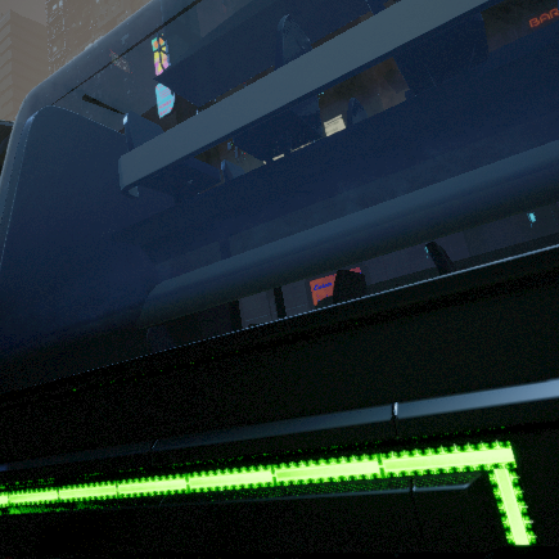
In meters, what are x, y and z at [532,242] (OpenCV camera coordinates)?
(2.26, -0.33, 3.42)

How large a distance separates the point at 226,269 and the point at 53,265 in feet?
6.81

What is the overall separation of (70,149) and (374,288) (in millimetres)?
3243

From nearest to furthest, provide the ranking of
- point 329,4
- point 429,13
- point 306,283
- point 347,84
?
point 429,13 < point 329,4 < point 306,283 < point 347,84

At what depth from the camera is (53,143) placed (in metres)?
3.97

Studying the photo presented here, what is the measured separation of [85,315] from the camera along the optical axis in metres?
3.81

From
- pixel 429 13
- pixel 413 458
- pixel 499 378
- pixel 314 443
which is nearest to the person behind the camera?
pixel 499 378

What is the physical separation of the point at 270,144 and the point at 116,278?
214cm

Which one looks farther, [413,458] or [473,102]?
[473,102]

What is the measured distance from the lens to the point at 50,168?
153 inches

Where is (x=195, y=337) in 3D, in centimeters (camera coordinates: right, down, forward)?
(-92, 65, 483)

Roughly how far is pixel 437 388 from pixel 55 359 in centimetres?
309

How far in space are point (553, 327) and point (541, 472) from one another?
0.49m

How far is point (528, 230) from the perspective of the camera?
22.0 metres

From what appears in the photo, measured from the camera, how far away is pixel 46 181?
12.6 feet

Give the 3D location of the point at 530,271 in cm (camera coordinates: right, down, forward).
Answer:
(86, -3, 131)

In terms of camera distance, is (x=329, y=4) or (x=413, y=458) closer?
(x=413, y=458)

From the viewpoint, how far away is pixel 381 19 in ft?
6.51

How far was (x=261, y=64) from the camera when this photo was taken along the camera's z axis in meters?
4.12

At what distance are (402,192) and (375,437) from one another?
2.08m

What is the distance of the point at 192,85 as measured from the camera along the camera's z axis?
4292 millimetres

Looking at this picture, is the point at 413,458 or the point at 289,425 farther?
the point at 289,425

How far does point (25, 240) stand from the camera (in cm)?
355
